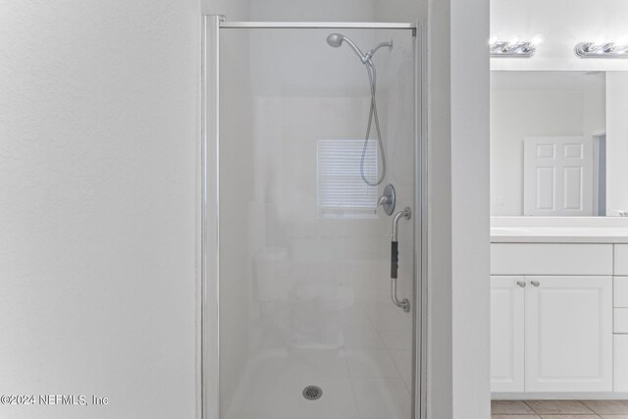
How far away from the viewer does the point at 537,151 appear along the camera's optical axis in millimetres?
2453

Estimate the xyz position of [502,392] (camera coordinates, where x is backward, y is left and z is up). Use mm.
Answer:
(-1973, -970, -938)

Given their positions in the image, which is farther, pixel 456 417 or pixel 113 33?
pixel 456 417

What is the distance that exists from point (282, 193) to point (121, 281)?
77 centimetres

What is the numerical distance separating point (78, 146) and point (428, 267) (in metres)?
1.22

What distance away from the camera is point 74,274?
68 centimetres

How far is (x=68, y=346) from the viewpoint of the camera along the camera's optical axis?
661mm

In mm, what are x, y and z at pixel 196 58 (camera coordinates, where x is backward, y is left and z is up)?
(-1438, 439, 566)

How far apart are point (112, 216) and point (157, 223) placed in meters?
0.25

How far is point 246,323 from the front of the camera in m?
1.54

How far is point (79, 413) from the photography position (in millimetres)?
689

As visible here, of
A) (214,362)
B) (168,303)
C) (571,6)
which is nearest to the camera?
(168,303)

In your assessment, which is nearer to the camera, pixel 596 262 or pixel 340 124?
pixel 340 124

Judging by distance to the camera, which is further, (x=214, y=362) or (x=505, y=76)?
(x=505, y=76)

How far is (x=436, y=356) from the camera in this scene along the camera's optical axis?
1.44 meters

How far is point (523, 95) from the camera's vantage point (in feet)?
8.16

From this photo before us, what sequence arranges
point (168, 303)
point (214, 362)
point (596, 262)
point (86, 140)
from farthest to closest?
point (596, 262) > point (214, 362) > point (168, 303) > point (86, 140)

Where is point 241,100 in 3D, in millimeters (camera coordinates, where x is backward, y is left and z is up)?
(-1517, 285, 430)

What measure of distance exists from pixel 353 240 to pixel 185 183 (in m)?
0.67

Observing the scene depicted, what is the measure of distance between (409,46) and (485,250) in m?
0.83

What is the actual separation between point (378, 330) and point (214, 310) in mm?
654

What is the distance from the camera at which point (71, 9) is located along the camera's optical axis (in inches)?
25.6

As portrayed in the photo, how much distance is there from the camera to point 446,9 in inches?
52.1
